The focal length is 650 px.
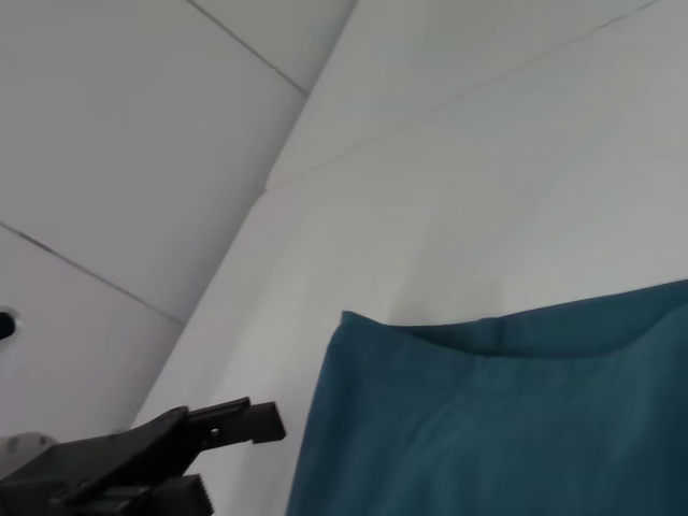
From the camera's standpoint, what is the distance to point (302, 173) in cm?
80.2

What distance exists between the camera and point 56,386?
822 millimetres

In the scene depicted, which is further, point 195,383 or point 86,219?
point 86,219

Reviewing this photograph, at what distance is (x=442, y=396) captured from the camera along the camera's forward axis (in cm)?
35.4

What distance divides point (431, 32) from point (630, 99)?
36.4 centimetres

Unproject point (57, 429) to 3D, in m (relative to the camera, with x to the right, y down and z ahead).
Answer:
(-0.363, 0.209, 0.817)

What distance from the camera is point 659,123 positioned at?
0.341 metres

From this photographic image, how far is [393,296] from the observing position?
463 millimetres

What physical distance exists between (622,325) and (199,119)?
751 mm

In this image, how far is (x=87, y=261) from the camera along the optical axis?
846 millimetres

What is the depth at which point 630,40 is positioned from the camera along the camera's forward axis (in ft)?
1.315

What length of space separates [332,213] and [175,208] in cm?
34.0

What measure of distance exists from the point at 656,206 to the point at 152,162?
717 mm

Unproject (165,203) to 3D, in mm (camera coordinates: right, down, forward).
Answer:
(-254, -79, 896)

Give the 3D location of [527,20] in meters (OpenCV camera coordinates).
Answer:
(0.142, -0.193, 0.528)

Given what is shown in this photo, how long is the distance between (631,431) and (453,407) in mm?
107

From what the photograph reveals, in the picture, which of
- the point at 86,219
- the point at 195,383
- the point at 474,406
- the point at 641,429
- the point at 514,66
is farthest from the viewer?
the point at 86,219

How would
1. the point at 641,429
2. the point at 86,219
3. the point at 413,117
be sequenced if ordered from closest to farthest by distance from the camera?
the point at 641,429
the point at 413,117
the point at 86,219

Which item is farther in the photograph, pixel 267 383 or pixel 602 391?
pixel 267 383

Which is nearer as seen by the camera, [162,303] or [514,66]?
[514,66]

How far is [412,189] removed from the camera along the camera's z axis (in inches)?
20.89

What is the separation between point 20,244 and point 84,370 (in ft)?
0.576

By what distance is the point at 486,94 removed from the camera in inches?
20.32
